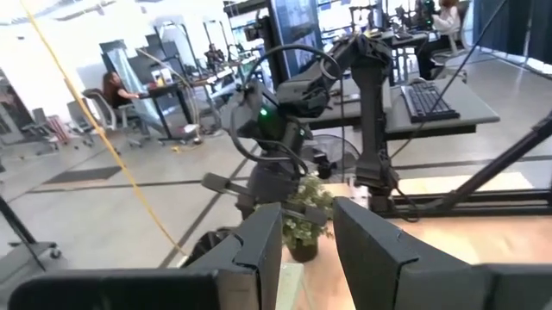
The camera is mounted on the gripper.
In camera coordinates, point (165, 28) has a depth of 4390 mm.
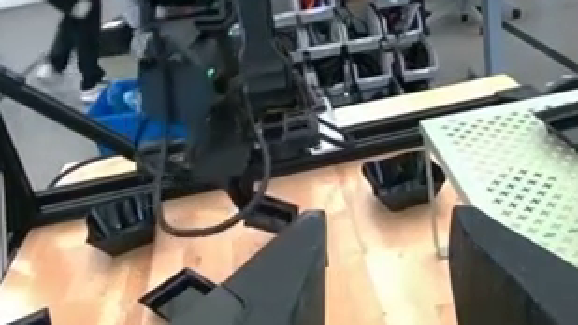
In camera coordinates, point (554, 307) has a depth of 68 mm.
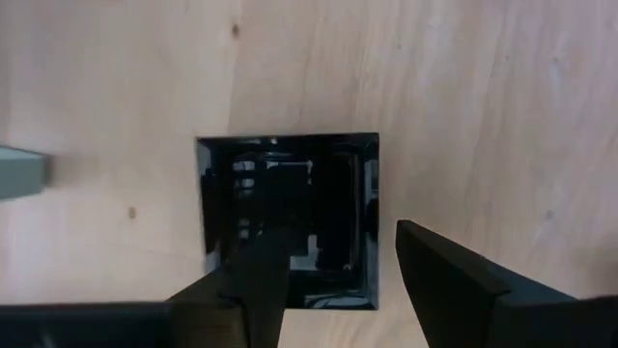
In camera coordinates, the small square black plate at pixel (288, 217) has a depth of 116 mm.
